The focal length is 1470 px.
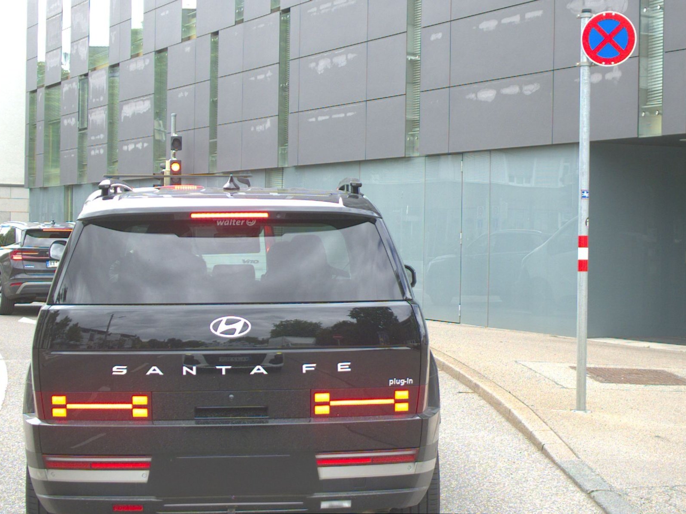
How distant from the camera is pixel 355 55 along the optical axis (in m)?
27.6

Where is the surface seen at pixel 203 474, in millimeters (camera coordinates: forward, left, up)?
(5977, 567, -880)

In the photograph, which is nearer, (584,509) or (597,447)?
(584,509)

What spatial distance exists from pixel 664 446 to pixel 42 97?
41559 mm

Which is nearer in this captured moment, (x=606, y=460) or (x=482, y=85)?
(x=606, y=460)

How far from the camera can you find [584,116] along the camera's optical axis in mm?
20694

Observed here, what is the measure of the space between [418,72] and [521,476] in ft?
54.7

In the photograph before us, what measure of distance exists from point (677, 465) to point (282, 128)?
2213cm

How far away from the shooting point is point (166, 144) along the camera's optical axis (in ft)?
123

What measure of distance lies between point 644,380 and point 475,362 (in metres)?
1.94

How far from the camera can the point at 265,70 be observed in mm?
31662

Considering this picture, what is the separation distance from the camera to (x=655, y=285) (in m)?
21.3

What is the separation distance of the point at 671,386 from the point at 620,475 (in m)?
5.07

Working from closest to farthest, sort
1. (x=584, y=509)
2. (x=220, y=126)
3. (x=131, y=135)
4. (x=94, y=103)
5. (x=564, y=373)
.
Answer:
(x=584, y=509), (x=564, y=373), (x=220, y=126), (x=131, y=135), (x=94, y=103)

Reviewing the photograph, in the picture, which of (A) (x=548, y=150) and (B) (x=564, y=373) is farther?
(A) (x=548, y=150)

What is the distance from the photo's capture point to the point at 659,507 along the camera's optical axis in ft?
25.9

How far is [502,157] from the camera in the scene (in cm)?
2298

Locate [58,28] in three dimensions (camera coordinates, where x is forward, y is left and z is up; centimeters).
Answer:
(4690, 908, 727)

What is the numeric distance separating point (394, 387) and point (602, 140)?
1486cm

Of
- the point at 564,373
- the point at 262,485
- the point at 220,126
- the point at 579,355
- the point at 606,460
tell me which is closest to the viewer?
the point at 262,485

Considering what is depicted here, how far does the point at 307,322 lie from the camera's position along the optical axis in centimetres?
598

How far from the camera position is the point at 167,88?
37.5 meters

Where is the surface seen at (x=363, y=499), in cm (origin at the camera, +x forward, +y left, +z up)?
(600, -8, -99)
